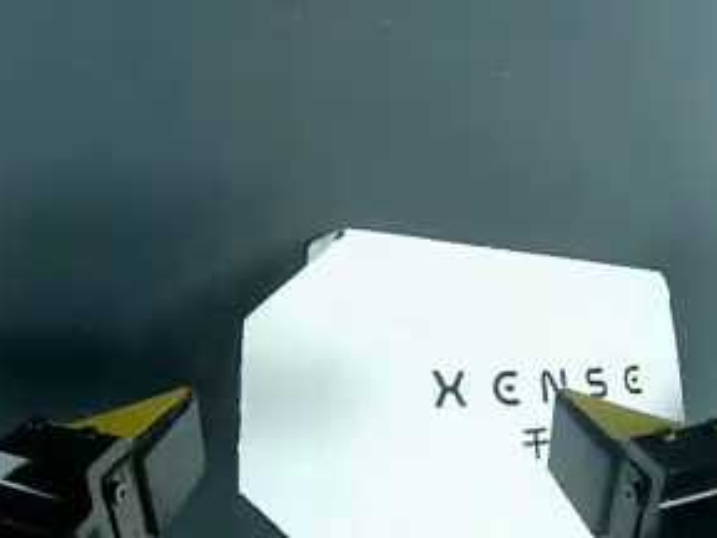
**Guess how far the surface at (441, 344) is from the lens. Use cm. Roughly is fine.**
22 cm

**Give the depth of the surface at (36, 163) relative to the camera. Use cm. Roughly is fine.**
20 cm

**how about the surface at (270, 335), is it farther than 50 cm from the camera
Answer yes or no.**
no

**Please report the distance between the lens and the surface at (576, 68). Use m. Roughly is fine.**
0.31 m

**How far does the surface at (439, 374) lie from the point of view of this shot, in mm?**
218 mm

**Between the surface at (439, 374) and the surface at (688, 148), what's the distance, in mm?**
291 mm

